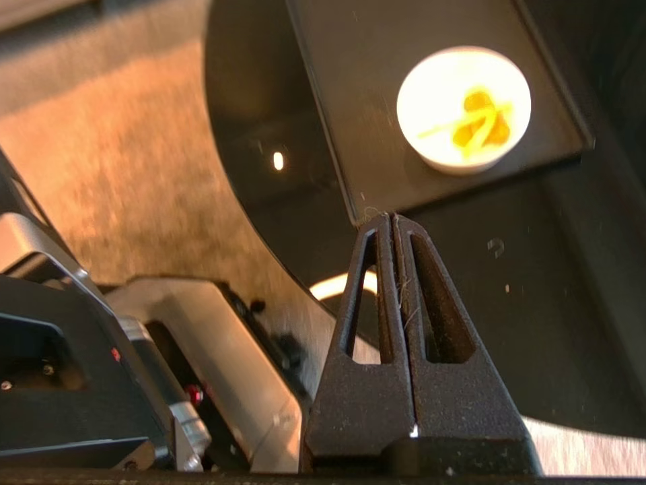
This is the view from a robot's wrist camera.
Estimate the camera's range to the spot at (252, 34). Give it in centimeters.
52.7
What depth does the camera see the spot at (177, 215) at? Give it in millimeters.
1013
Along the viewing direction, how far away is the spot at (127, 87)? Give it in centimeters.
114.2
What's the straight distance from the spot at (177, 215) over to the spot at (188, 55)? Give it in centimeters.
42.3
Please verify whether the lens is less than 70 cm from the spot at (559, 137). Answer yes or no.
Yes
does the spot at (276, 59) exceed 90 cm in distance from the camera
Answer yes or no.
No
